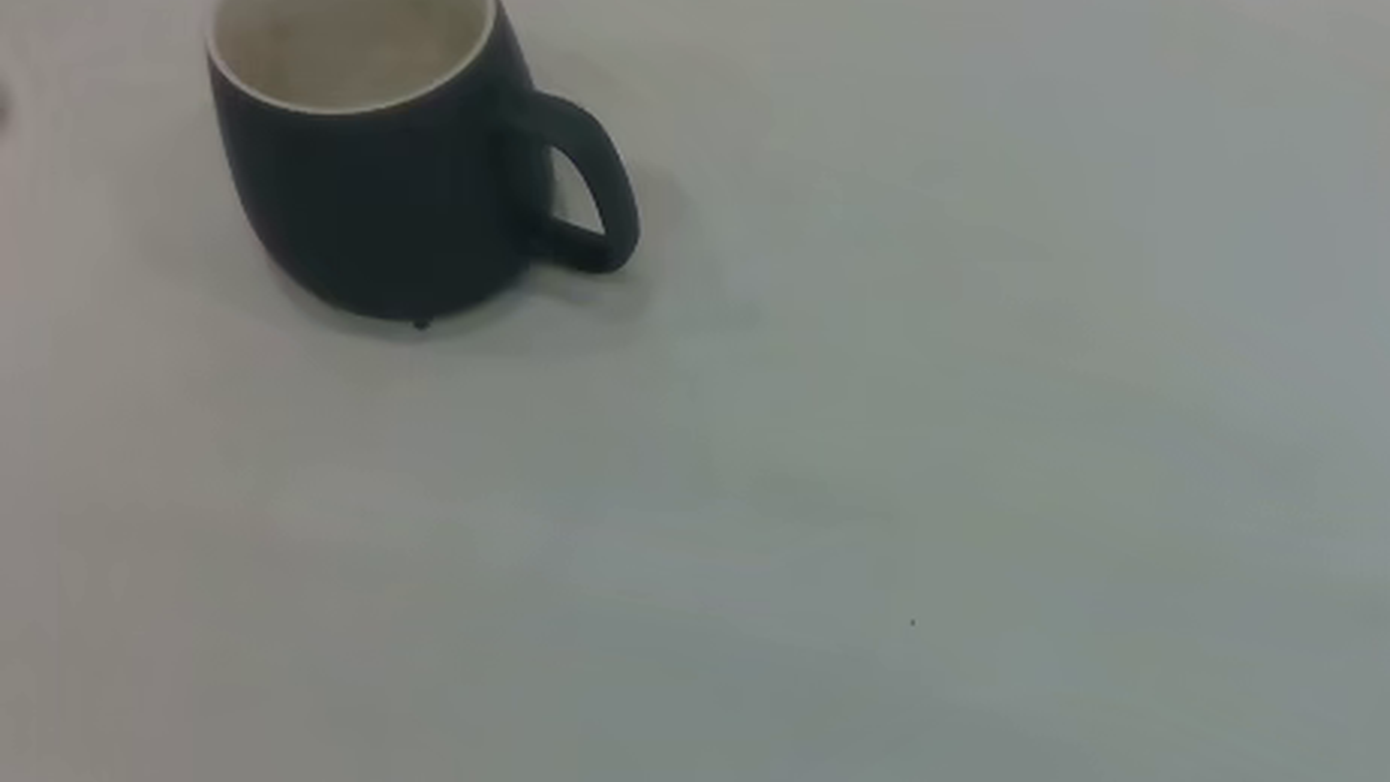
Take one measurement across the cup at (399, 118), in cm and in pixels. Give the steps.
Actual size ~ 9.0 cm
Opposite edges: (229, 166), (531, 82)
Size in pixels = sqrt((531 - 229)**2 + (166 - 82)**2) = 313 px
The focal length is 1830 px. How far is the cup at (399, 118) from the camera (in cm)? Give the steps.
Distance from the camera = focal length * actual size / size in pixels = 1830 * 9.0 / 313 = 52.6 cm
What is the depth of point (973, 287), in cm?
59.4
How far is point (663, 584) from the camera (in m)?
0.536
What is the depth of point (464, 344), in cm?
57.8
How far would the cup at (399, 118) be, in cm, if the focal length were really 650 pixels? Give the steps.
Distance from the camera = focal length * actual size / size in pixels = 650 * 9.0 / 313 = 18.7 cm
